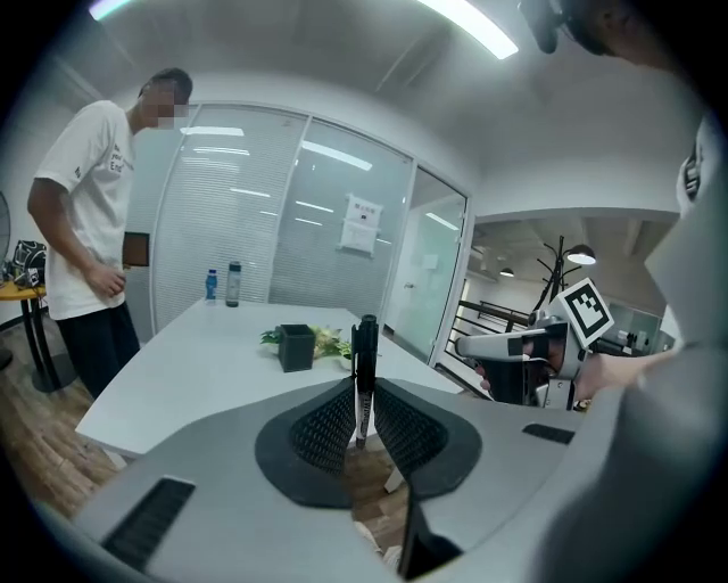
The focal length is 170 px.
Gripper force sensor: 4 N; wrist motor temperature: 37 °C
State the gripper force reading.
4 N
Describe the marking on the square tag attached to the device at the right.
Black-and-white blocky pattern
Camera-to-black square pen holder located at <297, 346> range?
The black square pen holder located at <297, 346> sits about 44.9 centimeters away.
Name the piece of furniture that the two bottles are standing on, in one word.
Table
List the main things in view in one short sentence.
A white table with two bottles, a dark square container and some greenery, a black marker in a gripper, a second hand-held device, people, and glass partitions are in view.
